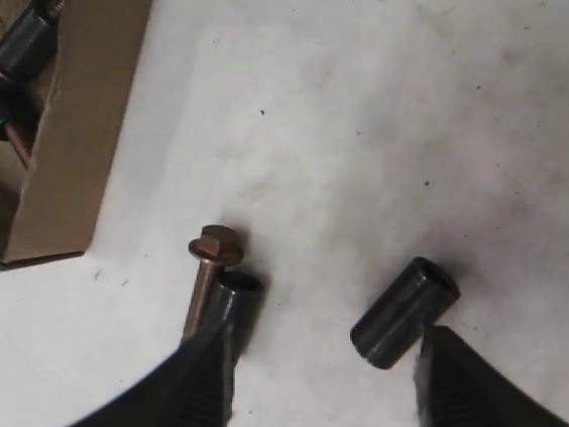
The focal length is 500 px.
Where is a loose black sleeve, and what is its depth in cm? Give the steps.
Pixel: (407, 313)
Opposite edges: (365, 358), (443, 270)
Apparent size = √((443 - 365)² + (358 - 270)²) = 118 px
True size ≈ 3.7 cm
Depth = focal length × true size / apparent size = 500 × 3.7 / 118 = 15.7 cm
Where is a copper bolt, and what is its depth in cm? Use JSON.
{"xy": [207, 271], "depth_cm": 18.0}
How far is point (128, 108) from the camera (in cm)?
20.8
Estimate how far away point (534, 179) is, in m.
0.143
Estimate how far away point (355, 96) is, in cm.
16.4
